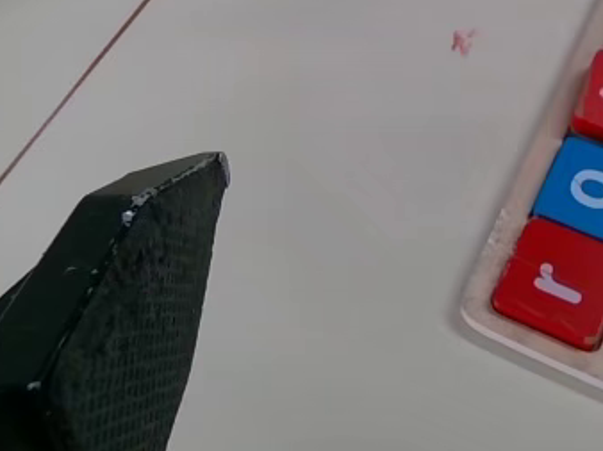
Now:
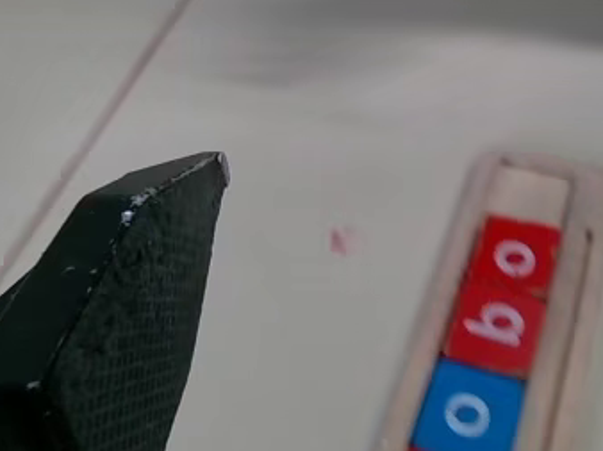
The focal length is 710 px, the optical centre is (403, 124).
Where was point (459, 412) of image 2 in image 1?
[585, 185]
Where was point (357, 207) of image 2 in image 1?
[480, 0]
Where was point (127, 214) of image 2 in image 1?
on the gripper
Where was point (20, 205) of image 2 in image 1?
out of view
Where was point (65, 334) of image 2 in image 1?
on the gripper
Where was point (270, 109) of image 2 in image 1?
out of view
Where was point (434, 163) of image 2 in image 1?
out of view
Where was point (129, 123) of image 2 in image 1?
out of view
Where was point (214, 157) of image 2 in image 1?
on the gripper
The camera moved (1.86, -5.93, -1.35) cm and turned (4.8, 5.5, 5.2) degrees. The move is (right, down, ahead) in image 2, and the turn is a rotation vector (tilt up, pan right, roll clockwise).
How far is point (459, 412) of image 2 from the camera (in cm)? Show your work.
Match in image 1: (585, 185)
Lens distortion: small
Without the rotation = (585, 185) rotated by (-4.8, -5.5, -5.2) degrees = (523, 230)
Disparity in y = 230 - 412 = -182 px
Pixels from centre = 230 - 124 = 106 px
Depth = (focal length * move down - pixels from centre * move ahead) / disparity = (710 * (-5.93) - 106 * (-1.35)) / (-182) = (-4210.3 - (-143.1)) / (-182) = -4067.2 / (-182) = 22.3 cm
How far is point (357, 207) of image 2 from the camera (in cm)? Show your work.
Match in image 1: (480, 0)
Lens distortion: small
Without the rotation = (480, 0) rotated by (-4.8, -5.5, -5.2) degrees = (402, 58)
Disparity in y = 58 - 207 = -149 px
Pixels from centre = 58 - 124 = -66 px
Depth = (focal length * move down - pixels from centre * move ahead) / disparity = (710 * (-5.93) - (-66) * (-1.35)) / (-149) = (-4210.3 - 89.1) / (-149) = -4299.4 / (-149) = 28.9 cm
